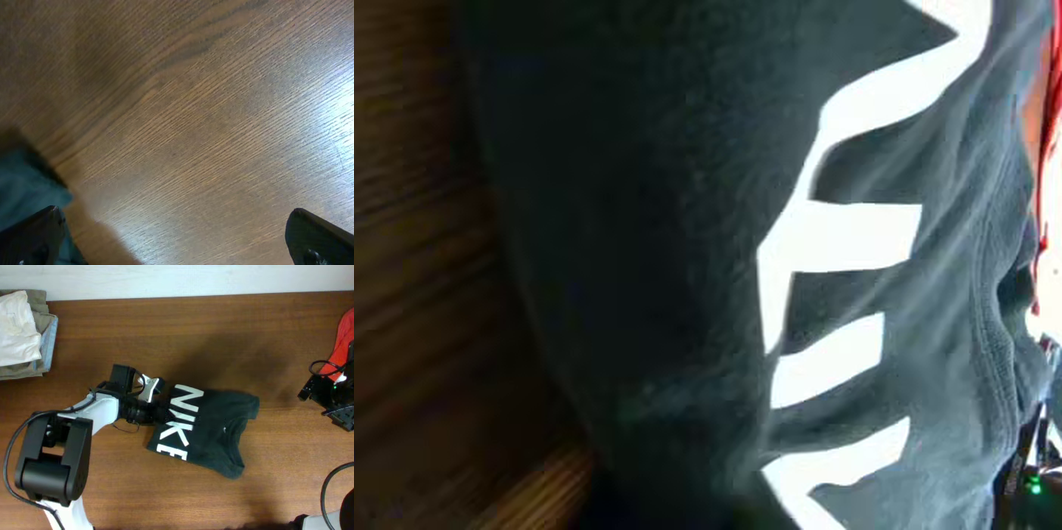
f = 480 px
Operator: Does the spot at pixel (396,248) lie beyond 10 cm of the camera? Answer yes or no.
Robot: No
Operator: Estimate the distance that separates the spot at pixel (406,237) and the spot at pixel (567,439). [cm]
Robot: 5.4 cm
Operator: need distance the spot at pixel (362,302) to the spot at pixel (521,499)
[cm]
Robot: 4.9 cm
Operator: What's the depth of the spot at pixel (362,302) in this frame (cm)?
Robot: 7.3 cm
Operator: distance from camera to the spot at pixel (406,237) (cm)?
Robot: 7.7 cm
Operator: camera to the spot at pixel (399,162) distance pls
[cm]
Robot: 7.6 cm
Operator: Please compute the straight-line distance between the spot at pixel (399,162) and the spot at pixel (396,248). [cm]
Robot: 1.4 cm
